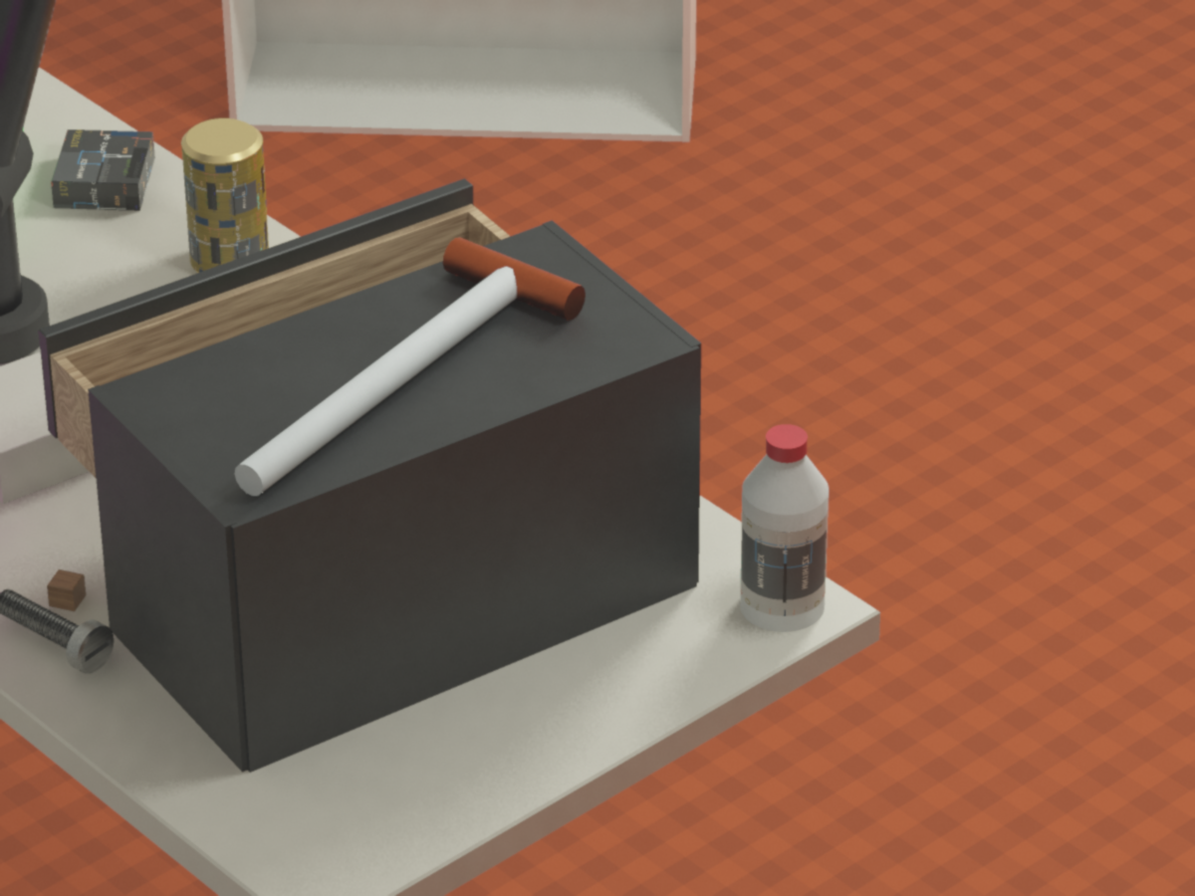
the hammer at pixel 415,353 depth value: 3.07m.
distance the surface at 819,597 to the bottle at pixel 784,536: 0.07m.
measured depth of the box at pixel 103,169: 3.66m.
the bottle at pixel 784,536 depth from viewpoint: 3.14m.
